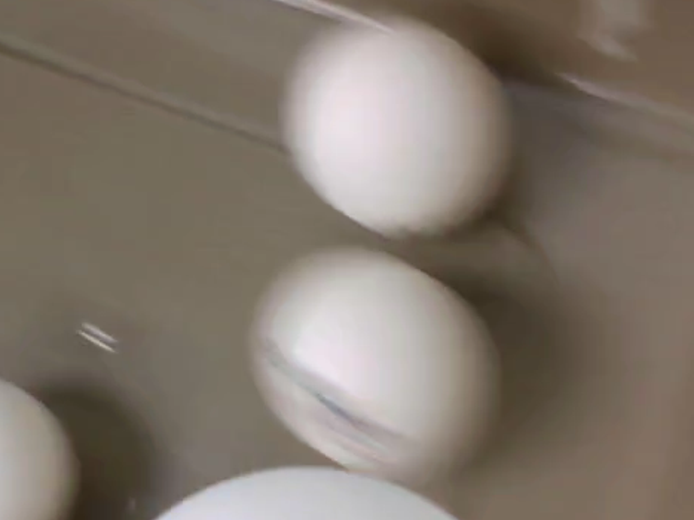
Tell me the distance between the camera and point 73,412.
Answer: ~300 millimetres
Tell me the distance between the camera and point 375,440.
Answer: ~250 millimetres
Tell me the distance between the camera and point 623,79.
Answer: ~285 millimetres
Tell me the distance between the camera and point 483,46.
Answer: ~298 millimetres
Tell me the distance between the camera and point 225,444.
Answer: ~291 millimetres
Tell me the distance between the camera and point 452,248.
Answer: ~291 millimetres
Point 83,21: more than 630 millimetres from the lens or not? Reply YES or NO.
Answer: NO
